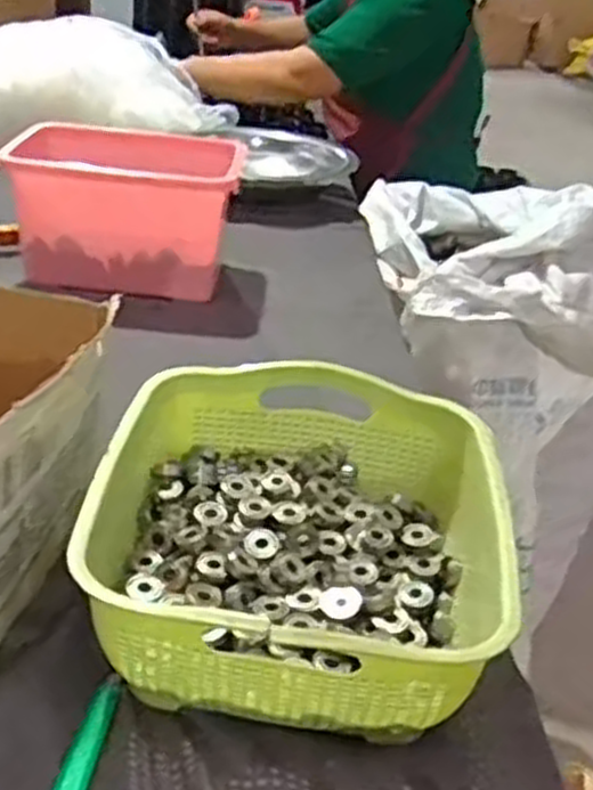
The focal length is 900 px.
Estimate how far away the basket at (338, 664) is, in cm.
55.7
